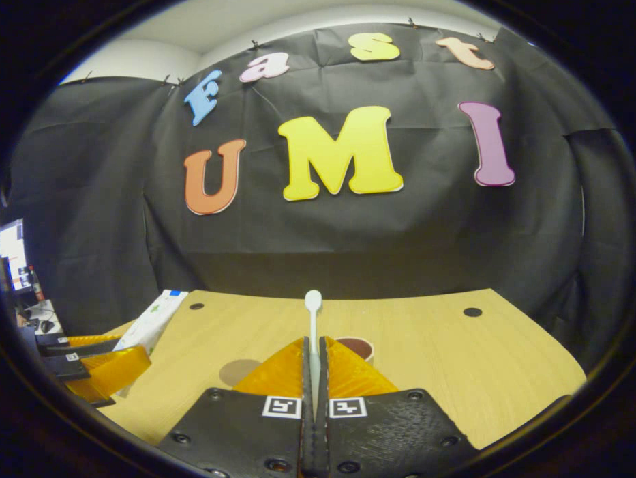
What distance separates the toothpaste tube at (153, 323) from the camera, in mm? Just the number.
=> 457
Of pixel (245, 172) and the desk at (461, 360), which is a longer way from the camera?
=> pixel (245, 172)
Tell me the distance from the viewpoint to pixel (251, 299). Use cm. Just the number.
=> 69.1
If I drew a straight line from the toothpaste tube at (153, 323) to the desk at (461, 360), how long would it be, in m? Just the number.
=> 0.769
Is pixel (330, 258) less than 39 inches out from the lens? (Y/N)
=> Y
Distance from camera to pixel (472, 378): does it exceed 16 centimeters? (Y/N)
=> Y
